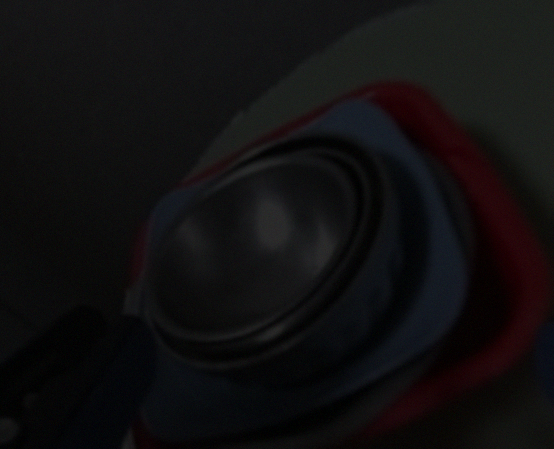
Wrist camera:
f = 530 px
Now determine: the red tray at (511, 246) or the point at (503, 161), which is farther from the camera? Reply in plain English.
Between the point at (503, 161) and the red tray at (511, 246), the one that lies farther from the camera is the point at (503, 161).
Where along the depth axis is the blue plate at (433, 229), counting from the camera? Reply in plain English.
The blue plate at (433, 229) is at a depth of 22.7 cm.
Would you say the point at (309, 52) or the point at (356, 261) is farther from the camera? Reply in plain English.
Out of the point at (309, 52) and the point at (356, 261), the one further from the camera is the point at (309, 52).
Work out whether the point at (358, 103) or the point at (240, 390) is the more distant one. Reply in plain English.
Of the point at (358, 103) and the point at (240, 390), the one farther from the camera is the point at (358, 103).
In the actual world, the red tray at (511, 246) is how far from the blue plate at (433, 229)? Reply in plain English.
The direct distance between the red tray at (511, 246) and the blue plate at (433, 229) works out to 3.5 cm.
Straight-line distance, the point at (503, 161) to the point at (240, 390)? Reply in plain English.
The 3D distance between the point at (503, 161) and the point at (240, 390) comes to 23.7 cm.
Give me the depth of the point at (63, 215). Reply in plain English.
In this image, the depth of the point at (63, 215) is roughly 149.4 cm.
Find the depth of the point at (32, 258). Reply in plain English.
In camera coordinates, the point at (32, 258) has a depth of 152.2 cm.
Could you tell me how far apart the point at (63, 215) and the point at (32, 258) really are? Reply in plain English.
distance from the point at (63, 215) to the point at (32, 258) is roughly 18.2 cm
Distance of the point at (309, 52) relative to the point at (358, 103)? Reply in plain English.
Straight-line distance, the point at (358, 103) to the point at (309, 52): 127.0 cm.
